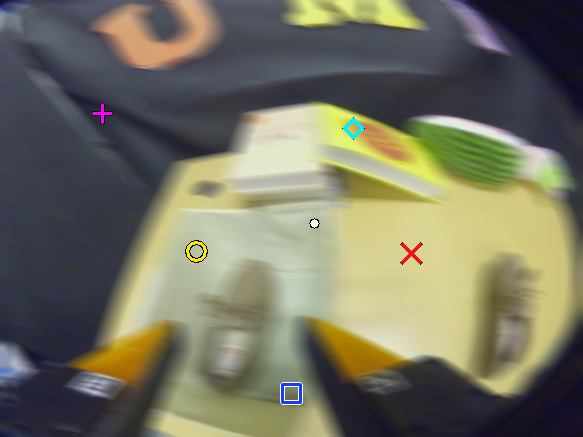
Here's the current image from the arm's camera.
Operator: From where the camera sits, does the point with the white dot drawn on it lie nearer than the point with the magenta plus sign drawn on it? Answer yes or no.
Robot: yes
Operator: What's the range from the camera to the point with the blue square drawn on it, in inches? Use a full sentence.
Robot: Measured from the camera, the point with the blue square drawn on it is 9.9 in away.
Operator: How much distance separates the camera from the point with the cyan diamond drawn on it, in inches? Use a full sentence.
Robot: Measured from the camera, the point with the cyan diamond drawn on it is 16.1 in away.
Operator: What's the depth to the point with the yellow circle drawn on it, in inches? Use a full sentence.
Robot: In this image, the depth of the point with the yellow circle drawn on it is roughly 12.4 in.
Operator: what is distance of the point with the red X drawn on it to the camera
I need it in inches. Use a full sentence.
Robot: The depth of the point with the red X drawn on it is 14.5 in.
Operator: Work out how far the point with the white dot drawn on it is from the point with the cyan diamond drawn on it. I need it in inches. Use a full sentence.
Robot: Taking depth into account, the point with the white dot drawn on it and the point with the cyan diamond drawn on it are 9.9 in apart.
